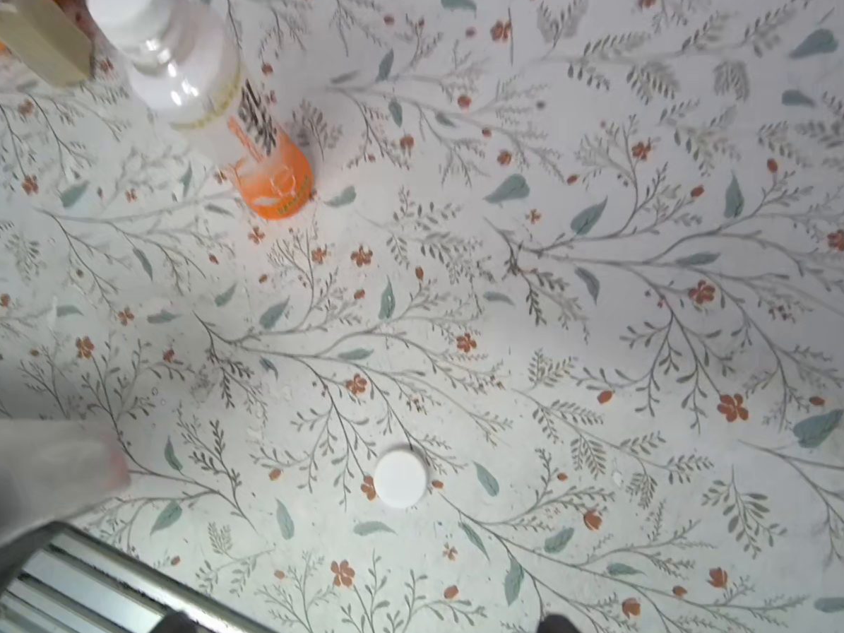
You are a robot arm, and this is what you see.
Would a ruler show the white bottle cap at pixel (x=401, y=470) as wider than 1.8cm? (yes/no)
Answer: yes
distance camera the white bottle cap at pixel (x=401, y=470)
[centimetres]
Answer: 35.2cm
